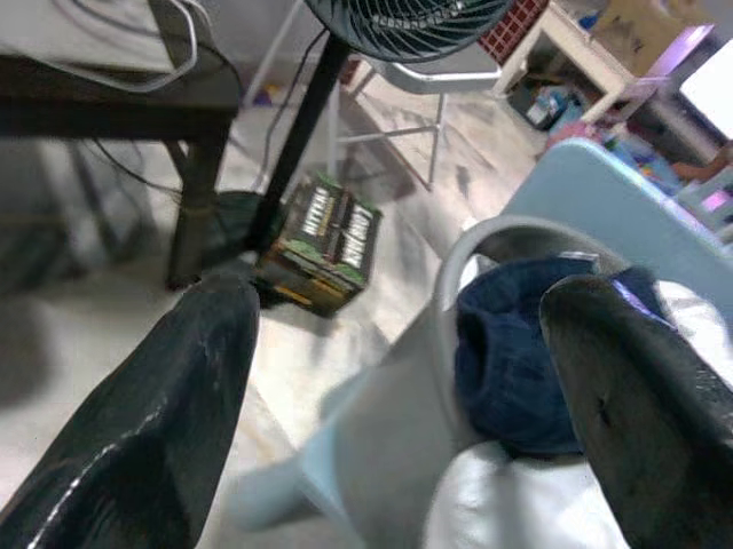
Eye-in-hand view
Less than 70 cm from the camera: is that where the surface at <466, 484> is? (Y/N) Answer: Y
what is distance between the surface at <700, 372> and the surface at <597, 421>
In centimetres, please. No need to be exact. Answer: My estimate is 2 cm.
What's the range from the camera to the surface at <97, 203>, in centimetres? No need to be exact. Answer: Looks like 95 cm.
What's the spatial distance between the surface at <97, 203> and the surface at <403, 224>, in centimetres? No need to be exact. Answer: Straight line: 76 cm.
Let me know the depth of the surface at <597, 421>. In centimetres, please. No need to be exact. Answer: 8 cm from the camera.
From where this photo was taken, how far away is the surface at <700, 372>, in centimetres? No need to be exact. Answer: It's roughly 6 cm from the lens.
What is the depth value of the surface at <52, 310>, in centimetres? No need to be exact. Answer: That's 83 cm.
